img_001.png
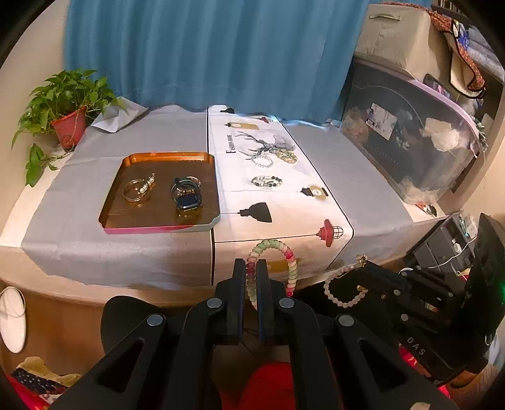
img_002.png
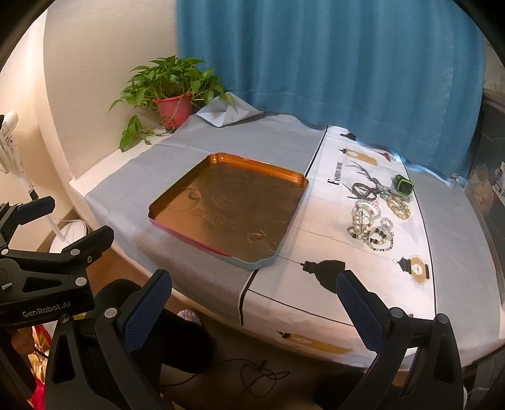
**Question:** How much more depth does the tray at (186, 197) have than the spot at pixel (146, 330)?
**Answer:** Approximately 30.5 centimeters.

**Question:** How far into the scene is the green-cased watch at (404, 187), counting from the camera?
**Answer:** The depth is 38.7 centimeters.

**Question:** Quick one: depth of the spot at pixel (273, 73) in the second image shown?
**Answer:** Around 58.3 centimeters.

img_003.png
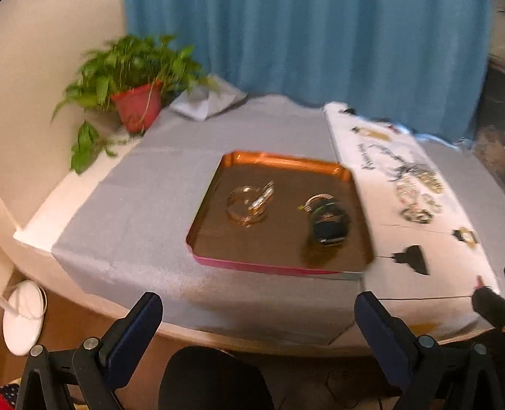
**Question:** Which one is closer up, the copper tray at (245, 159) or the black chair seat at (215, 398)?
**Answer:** The black chair seat sits closer.

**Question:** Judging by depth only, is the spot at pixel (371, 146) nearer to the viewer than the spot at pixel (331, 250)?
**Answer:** no

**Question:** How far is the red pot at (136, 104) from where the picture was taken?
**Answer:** Around 50.1 centimeters.

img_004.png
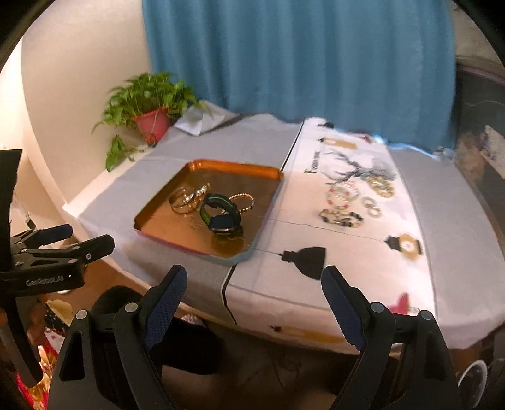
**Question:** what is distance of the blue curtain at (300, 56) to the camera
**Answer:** About 49.5 centimeters.

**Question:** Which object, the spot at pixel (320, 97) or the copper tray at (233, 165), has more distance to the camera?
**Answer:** The spot at pixel (320, 97).

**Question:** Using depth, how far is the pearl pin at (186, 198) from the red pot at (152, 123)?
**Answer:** Straight line: 42.4 centimeters.

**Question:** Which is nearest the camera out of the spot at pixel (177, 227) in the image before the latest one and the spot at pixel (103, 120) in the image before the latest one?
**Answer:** The spot at pixel (177, 227) in the image before the latest one, I think.

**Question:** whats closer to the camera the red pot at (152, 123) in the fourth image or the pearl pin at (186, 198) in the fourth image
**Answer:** The pearl pin sits closer.

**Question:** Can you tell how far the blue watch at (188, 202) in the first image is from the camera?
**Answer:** Looks like 36.1 centimeters.

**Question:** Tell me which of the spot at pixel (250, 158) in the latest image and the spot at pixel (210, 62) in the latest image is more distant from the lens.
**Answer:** My answer is the spot at pixel (210, 62) in the latest image.

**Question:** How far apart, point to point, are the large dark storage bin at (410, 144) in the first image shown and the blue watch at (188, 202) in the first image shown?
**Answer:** Just about 74.8 centimeters.

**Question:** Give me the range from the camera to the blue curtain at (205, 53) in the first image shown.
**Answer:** I'd estimate 52.9 centimeters.

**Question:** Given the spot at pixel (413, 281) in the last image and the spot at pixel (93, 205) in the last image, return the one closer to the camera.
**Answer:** It looks like the spot at pixel (413, 281) in the last image is nearer.

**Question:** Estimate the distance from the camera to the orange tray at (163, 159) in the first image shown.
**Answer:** Somewhere near 46.7 centimeters.

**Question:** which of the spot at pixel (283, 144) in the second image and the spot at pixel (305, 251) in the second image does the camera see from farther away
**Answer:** The spot at pixel (283, 144) in the second image is deeper.

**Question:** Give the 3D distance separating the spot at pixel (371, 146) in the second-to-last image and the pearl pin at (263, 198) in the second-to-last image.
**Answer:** Best guess: 36.4 centimeters.

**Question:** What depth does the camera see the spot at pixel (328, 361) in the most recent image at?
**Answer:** I'd estimate 51.0 centimeters.

